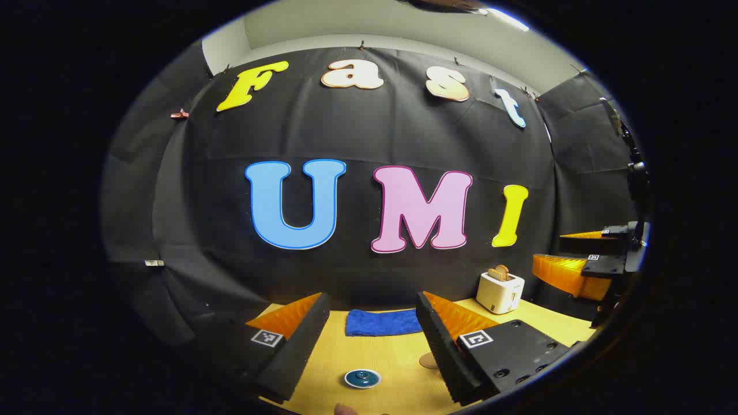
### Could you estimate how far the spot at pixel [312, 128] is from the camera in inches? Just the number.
20.4

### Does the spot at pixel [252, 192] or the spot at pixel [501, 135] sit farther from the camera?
spot at pixel [501, 135]

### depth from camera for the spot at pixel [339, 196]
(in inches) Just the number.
21.1

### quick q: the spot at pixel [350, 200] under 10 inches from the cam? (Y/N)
N

